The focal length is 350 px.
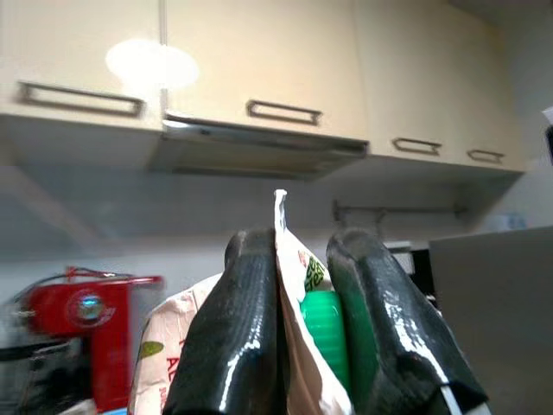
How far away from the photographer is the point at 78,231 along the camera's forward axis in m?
0.91

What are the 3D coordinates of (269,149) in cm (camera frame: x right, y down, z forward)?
(-2.1, -15.0, 90.0)

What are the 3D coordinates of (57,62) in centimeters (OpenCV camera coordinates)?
(-40.7, -26.8, 64.4)

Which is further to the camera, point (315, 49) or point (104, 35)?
point (315, 49)

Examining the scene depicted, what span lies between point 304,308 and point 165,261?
973 millimetres

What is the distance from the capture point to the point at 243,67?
0.84m

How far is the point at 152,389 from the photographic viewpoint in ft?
0.33

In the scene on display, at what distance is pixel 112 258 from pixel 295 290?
967 millimetres

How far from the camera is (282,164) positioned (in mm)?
1046

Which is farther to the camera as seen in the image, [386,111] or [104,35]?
[386,111]

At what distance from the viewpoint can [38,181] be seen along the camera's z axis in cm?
89.2

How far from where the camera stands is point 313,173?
116.1cm

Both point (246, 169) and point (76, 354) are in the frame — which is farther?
point (246, 169)

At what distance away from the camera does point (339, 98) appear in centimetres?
95.8

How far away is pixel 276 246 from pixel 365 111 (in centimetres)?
99.4

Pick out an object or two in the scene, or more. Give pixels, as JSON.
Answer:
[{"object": "printed paper-like bag", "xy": [298, 277]}]

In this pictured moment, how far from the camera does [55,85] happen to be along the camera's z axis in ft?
2.08

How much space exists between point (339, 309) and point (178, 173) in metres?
1.02
